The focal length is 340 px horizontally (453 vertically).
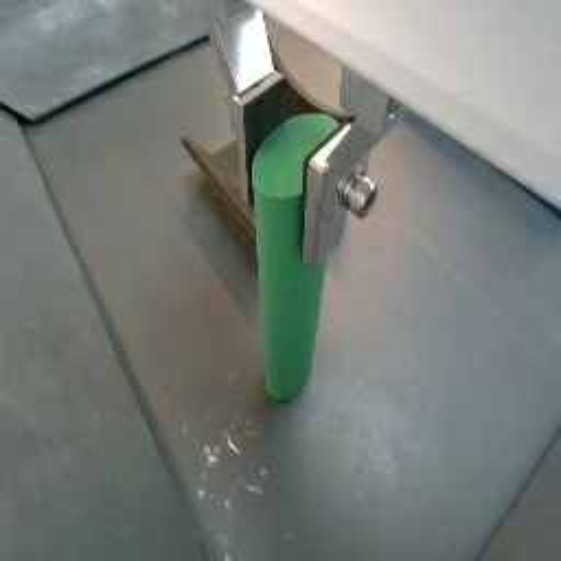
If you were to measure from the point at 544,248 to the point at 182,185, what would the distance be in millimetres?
338

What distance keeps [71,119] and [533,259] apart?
0.492m

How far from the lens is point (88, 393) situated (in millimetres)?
218

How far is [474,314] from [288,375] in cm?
16.2

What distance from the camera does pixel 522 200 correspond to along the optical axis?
0.324 m

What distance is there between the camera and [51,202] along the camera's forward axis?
328mm

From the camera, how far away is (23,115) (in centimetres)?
38.9

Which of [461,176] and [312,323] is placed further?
[461,176]

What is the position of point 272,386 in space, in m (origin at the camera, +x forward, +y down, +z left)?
(0.235, 0.055, 0.001)

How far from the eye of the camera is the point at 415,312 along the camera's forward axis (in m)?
0.275

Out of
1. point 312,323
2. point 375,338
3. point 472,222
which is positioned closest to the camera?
point 312,323

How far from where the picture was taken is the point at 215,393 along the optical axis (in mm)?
250

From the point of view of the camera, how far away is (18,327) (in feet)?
0.719

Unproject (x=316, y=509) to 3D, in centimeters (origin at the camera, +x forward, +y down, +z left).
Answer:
(21.5, 10.9, -2.7)

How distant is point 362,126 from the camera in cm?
10.0

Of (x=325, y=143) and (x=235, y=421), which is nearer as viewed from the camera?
(x=325, y=143)

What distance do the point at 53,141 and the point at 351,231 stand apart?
33.6cm

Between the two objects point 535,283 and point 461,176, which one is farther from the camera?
point 461,176

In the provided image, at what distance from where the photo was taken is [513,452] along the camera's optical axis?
22.6 cm

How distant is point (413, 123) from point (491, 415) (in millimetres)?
246

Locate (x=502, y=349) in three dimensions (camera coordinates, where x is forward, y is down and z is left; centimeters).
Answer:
(25.9, 4.0, -17.5)

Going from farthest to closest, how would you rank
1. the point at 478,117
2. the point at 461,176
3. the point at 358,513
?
1. the point at 461,176
2. the point at 358,513
3. the point at 478,117

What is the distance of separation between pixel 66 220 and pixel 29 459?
204mm
